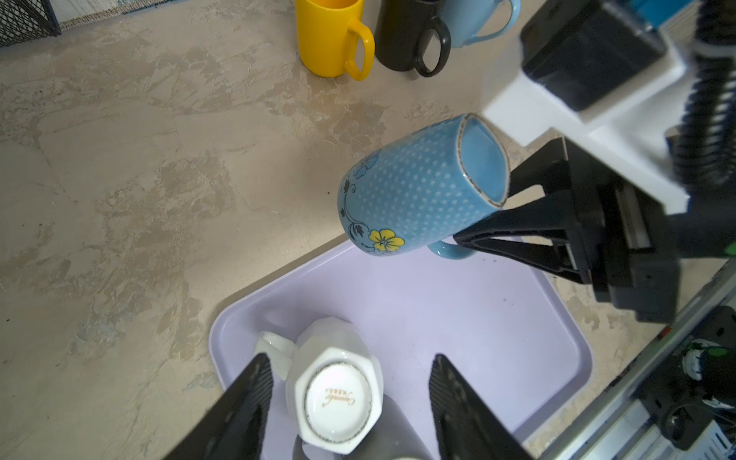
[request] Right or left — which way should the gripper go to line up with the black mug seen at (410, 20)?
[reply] right
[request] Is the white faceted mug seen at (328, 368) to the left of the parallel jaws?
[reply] yes
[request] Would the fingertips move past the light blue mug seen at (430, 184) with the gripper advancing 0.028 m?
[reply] no
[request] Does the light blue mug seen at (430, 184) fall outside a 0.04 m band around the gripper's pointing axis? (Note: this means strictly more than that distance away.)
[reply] yes
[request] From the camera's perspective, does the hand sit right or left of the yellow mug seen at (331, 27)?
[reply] right
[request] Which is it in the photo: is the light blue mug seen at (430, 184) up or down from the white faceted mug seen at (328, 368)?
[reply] up
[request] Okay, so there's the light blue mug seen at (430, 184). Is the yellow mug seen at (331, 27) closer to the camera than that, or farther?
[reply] farther
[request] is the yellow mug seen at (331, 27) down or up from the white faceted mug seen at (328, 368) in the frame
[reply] up
